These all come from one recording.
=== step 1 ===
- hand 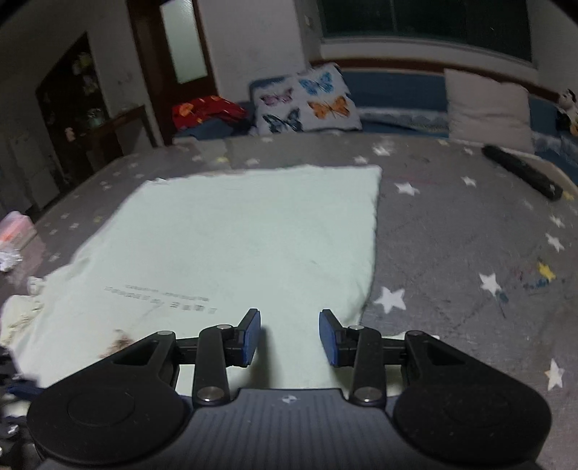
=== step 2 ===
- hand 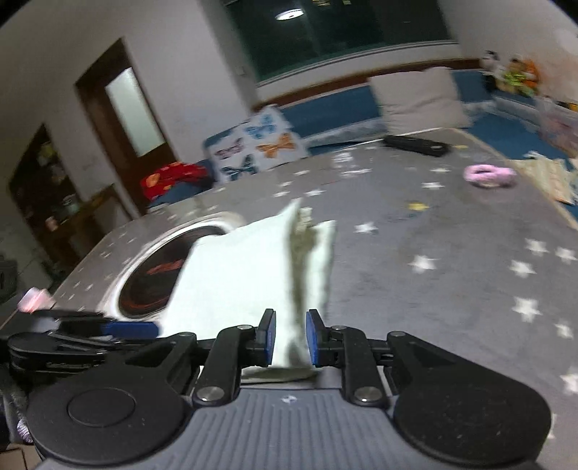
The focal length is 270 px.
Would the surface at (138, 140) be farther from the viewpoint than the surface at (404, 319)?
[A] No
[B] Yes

B

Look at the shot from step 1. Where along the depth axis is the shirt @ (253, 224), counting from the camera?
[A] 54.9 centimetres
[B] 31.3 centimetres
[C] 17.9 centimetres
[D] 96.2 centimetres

B

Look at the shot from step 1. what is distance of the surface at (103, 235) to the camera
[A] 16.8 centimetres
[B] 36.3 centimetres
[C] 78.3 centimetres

B

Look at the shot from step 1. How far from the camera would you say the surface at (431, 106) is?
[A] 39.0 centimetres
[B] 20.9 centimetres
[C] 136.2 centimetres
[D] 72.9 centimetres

C

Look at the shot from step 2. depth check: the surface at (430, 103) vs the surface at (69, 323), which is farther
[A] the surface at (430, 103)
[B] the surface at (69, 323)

A

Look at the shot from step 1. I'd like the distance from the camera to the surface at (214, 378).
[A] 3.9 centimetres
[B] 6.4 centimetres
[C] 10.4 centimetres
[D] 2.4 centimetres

B

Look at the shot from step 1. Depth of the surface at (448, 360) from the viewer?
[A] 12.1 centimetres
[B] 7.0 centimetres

B

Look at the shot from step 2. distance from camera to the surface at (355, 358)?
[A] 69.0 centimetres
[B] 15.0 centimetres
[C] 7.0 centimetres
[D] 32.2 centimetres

C

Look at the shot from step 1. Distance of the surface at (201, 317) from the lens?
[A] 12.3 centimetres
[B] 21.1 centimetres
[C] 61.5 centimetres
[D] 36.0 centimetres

B

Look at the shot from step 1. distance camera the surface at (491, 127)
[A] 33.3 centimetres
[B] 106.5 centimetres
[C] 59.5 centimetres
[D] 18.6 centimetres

B

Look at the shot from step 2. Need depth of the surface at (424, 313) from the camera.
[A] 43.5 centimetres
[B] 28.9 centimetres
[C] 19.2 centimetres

C

